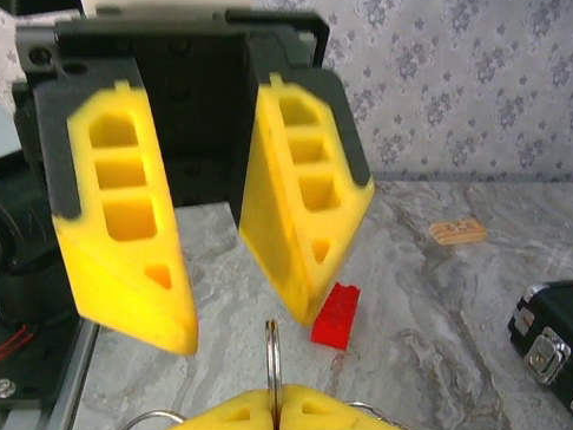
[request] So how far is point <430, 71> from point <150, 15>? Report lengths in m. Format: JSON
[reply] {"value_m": 0.581}
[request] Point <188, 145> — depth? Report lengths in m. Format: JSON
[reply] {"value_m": 0.156}
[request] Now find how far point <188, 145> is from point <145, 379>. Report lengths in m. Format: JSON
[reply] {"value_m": 0.257}
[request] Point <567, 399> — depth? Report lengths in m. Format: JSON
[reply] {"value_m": 0.343}
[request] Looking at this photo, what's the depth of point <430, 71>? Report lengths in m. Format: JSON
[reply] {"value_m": 0.656}
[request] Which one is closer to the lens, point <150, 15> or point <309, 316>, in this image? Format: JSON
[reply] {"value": "point <309, 316>"}
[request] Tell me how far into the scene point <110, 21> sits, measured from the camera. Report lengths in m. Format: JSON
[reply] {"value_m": 0.128}
